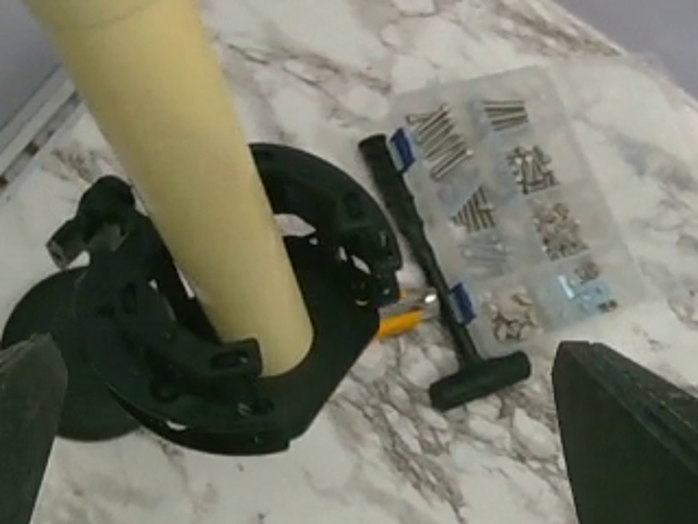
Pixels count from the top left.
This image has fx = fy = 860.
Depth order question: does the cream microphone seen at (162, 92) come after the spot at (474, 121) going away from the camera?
no
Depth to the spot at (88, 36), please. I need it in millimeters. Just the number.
178
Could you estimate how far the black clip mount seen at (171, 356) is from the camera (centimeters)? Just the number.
24.6
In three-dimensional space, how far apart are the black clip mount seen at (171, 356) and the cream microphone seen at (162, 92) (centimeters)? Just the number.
8.4
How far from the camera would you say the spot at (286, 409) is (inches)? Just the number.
11.0
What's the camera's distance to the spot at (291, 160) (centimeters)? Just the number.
28.4
